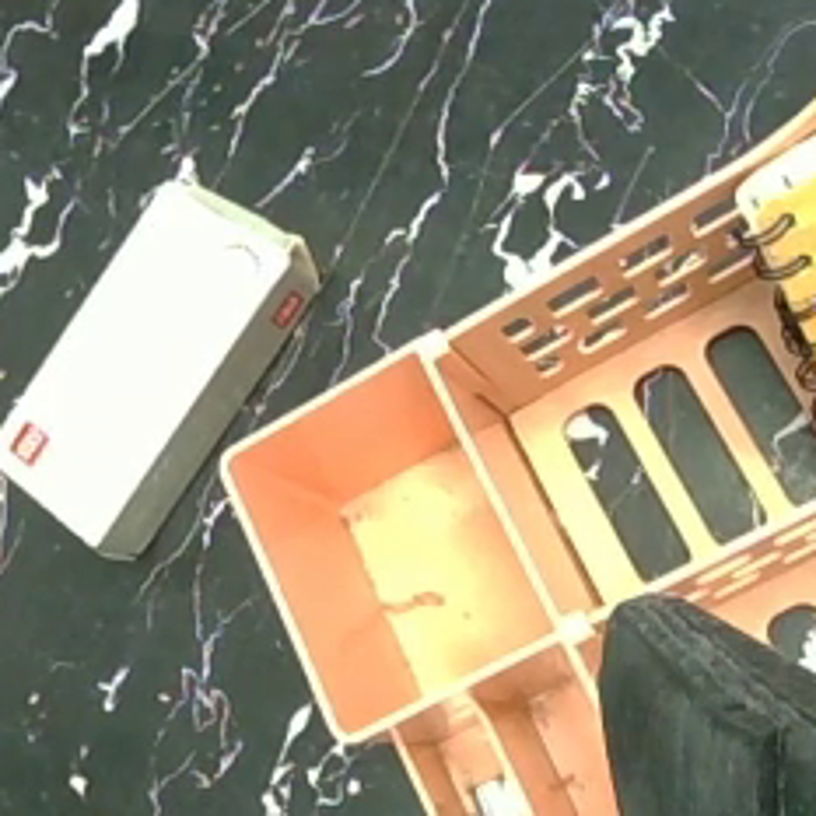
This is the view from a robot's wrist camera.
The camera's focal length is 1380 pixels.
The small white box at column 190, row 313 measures six centimetres across.
